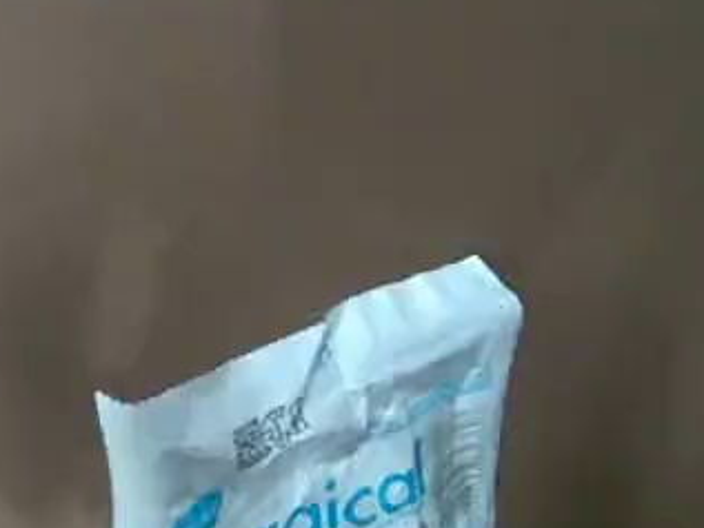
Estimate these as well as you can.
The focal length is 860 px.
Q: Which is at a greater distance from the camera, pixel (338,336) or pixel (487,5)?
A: pixel (487,5)
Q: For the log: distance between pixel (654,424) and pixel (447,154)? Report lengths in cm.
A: 13.1 centimetres
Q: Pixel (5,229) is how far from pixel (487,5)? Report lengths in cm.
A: 10.2 centimetres
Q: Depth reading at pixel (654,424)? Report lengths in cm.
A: 26.5 centimetres
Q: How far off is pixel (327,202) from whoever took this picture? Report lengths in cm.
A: 16.6 centimetres
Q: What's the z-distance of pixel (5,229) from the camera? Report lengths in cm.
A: 13.0 centimetres
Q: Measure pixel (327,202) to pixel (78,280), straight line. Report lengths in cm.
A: 5.0 centimetres
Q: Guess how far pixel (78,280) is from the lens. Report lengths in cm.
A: 14.0 centimetres
